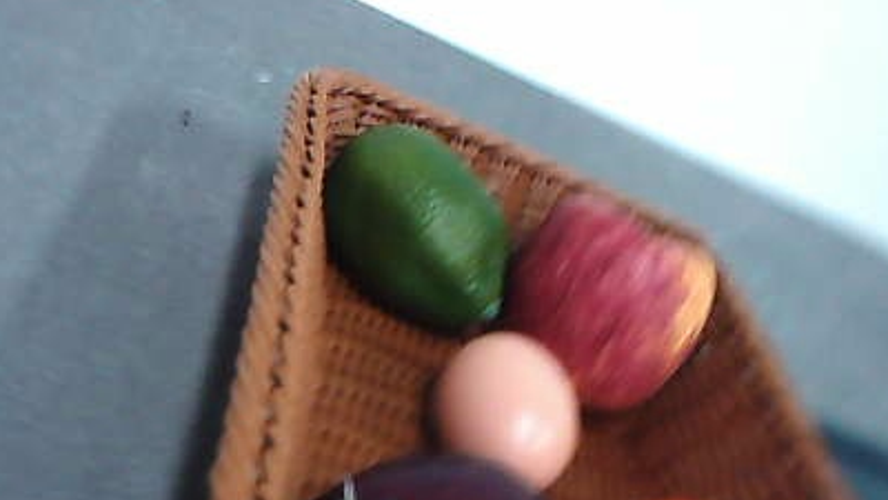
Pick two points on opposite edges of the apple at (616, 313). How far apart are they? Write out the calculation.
Physical span ≈ 7.1 cm
Edge pixels: (516, 263), (694, 353)
Span in the image = √((694 - 516)² + (353 - 263)²) = 199 px
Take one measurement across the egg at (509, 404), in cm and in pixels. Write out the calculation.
Physical span ≈ 4.5 cm
Edge pixels: (442, 373), (577, 435)
Span in the image = √((577 - 442)² + (435 - 373)²) = 149 px
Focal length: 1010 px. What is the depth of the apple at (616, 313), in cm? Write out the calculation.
Depth = focal length · physical span / span in the image = 1010 · 7.1 / 199 = 36.0 cm
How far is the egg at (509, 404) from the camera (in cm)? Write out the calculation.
Depth = focal length · physical span / span in the image = 1010 · 4.5 / 149 = 30.5 cm
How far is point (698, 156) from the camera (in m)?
0.782
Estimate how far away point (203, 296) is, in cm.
35.2
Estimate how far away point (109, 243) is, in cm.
35.2
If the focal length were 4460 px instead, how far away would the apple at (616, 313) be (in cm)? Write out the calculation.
Depth = focal length · physical span / span in the image = 4460 · 7.1 / 199 = 159.1 cm
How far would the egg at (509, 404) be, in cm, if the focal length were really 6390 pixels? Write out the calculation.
Depth = focal length · physical span / span in the image = 6390 · 4.5 / 149 = 193.0 cm
